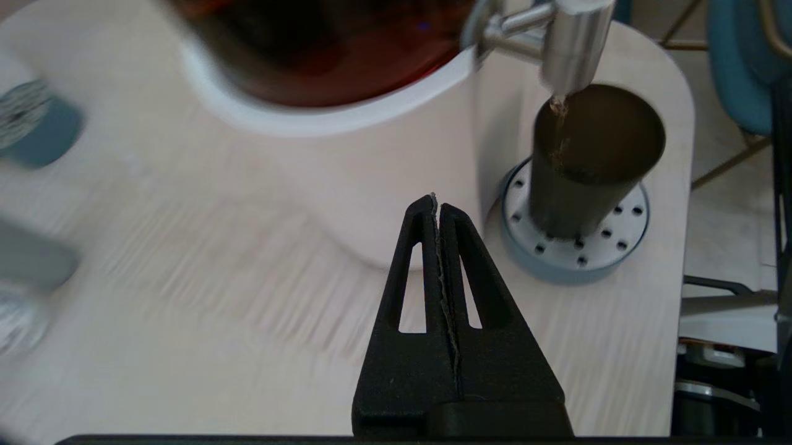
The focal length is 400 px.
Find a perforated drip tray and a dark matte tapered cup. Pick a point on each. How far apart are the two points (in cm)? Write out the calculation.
Perforated drip tray: pixel (567, 261), depth ≈ 34.9 cm
Dark matte tapered cup: pixel (598, 152), depth ≈ 29.0 cm
Difference across the image ≈ 8.5 cm
Depth difference = 34.9 - 29.0 = 5.9 cm
Straight-line distance = √(difference across the image² + depth difference²) = √(8.5² + 5.9²) = 10.3 cm
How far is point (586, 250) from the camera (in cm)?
34.8
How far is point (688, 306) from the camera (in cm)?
78.8
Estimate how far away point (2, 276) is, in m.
0.447
